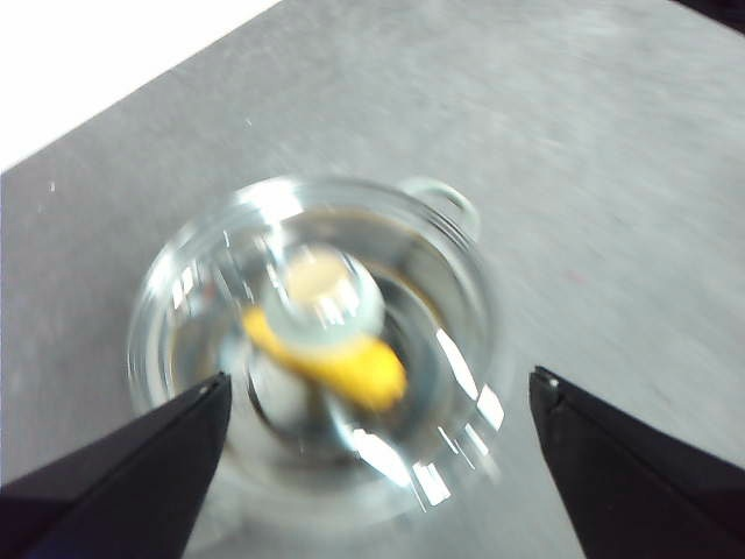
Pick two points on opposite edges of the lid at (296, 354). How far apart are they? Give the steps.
Real size ≈ 23.4 cm
Endpoints: (129, 365), (495, 341)
Size in pixels = √((495 - 129)² + (365 - 341)²) = 367 px
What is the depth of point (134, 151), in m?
0.588
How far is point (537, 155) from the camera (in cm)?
59.4
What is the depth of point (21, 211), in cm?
55.0
